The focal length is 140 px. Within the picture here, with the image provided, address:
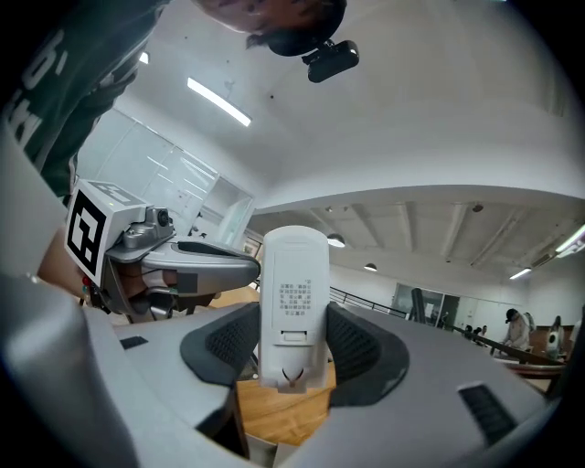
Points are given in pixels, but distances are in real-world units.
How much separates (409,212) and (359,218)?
1656 millimetres

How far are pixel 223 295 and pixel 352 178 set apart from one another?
1843mm

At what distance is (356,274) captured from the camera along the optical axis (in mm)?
6995

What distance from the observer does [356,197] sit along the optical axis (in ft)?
4.811

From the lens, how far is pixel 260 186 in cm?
345.4

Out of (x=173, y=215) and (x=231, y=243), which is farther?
(x=231, y=243)

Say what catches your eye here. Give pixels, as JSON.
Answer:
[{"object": "remote control", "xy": [292, 306]}, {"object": "desk", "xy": [279, 416]}]

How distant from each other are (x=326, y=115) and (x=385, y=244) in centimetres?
594.2

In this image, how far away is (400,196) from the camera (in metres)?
1.116

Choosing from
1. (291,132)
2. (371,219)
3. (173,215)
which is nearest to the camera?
(173,215)

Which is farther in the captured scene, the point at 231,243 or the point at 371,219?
the point at 371,219

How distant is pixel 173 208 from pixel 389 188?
3.485 meters

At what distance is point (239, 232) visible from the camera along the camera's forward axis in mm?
3135

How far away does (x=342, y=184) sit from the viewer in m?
1.603

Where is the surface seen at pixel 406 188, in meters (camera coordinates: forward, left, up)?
(1.006, -1.033, 0.406)

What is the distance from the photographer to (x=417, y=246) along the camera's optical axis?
457.4 centimetres

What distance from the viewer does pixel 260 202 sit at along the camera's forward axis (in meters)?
3.408

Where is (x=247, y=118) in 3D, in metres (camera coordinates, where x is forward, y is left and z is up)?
(1.685, 0.686, 1.759)
